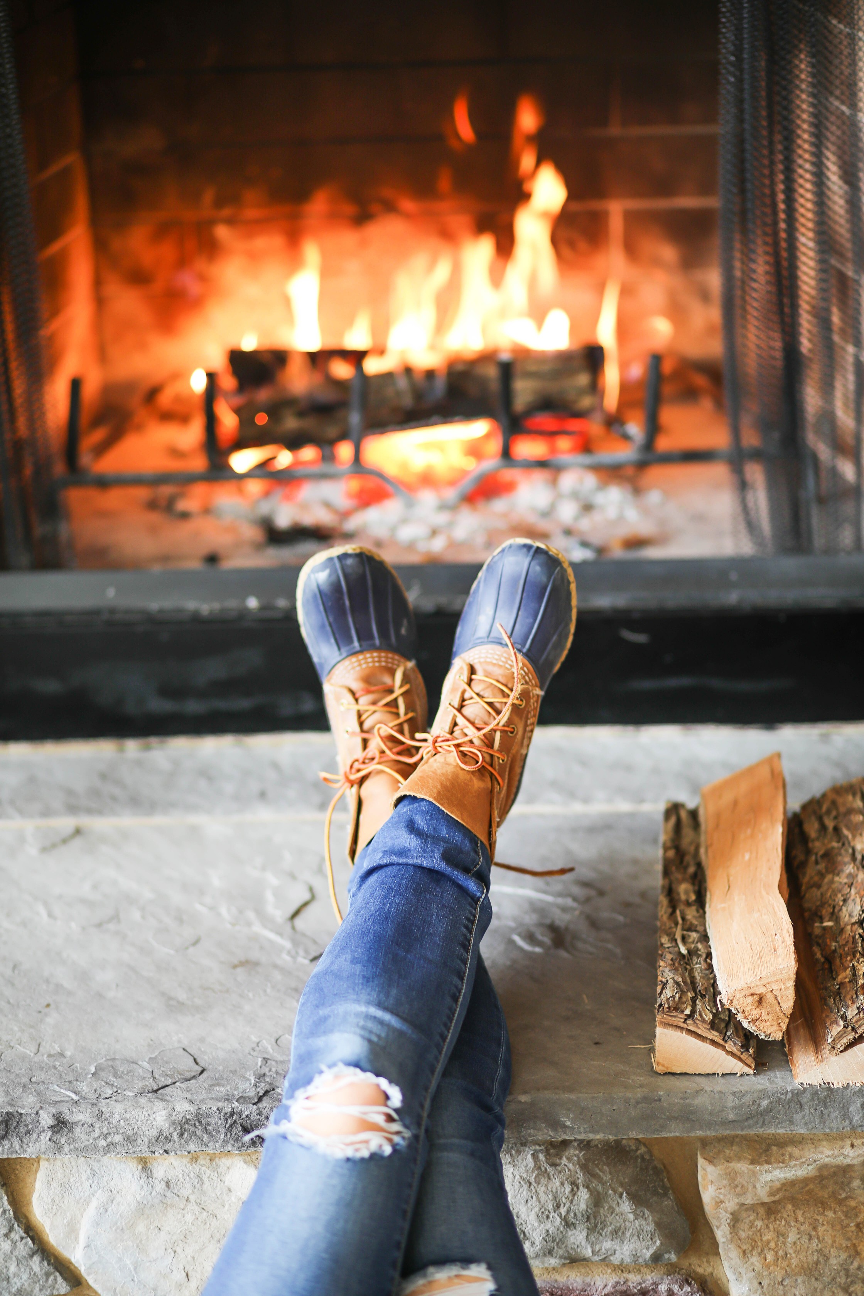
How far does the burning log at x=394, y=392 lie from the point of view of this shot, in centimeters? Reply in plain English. Depth: 187 cm.
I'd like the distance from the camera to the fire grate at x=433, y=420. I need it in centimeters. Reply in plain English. It's roughly 188 cm from the lens.
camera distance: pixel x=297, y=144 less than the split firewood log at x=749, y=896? No
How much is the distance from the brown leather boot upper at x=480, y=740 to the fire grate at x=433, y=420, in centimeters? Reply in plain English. The distance is about 69 cm.
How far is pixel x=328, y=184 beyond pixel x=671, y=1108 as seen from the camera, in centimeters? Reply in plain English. 69 cm more distance.
